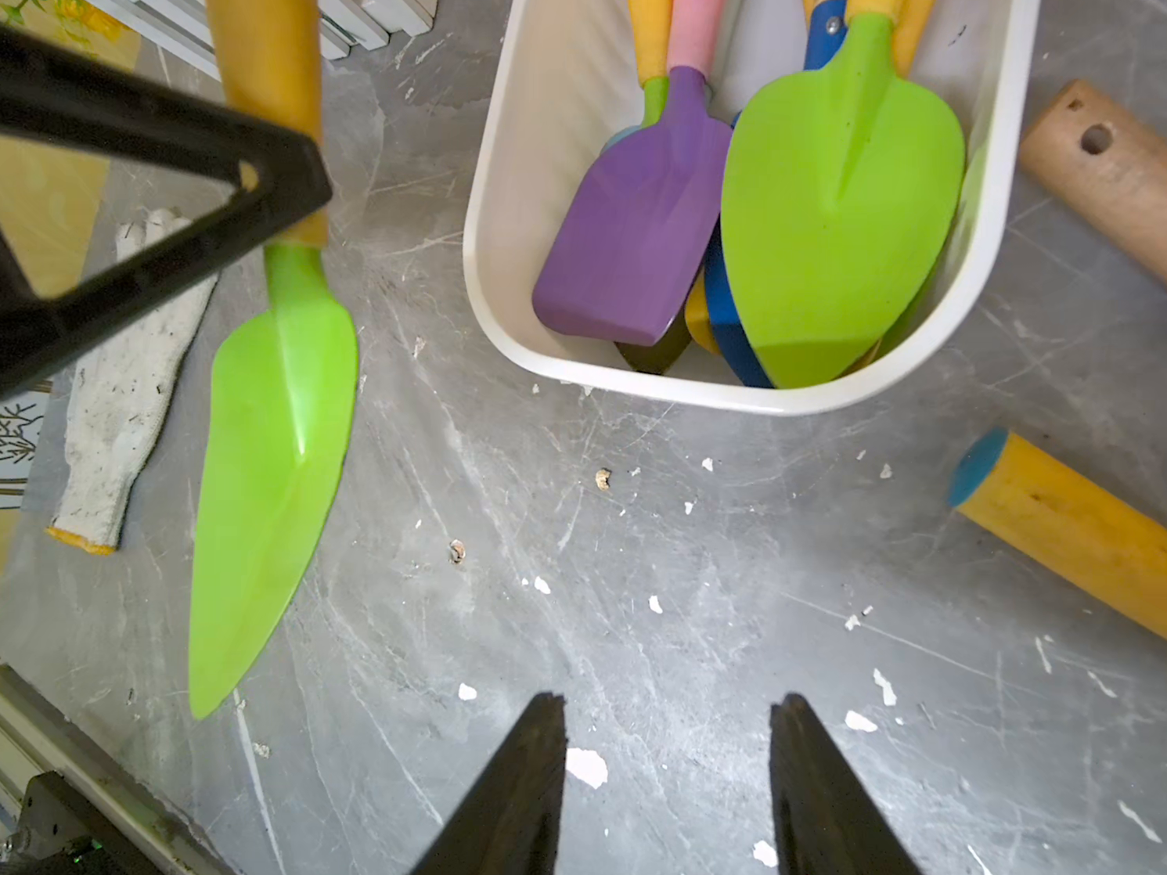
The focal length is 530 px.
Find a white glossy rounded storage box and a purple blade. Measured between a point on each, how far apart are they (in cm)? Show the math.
White glossy rounded storage box: at (566, 97), depth ≈ 21.3 cm
Purple blade: at (644, 211), depth ≈ 19.9 cm
Difference across the image ≈ 5.8 cm
Depth difference = 21.3 − 19.9 = 1.4 cm
Total distance = √(difference across the image² + depth difference²) = √(5.8² + 1.4²) = 6.0 cm
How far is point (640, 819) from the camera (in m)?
0.200
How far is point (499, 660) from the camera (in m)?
0.234
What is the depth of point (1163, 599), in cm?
13.2
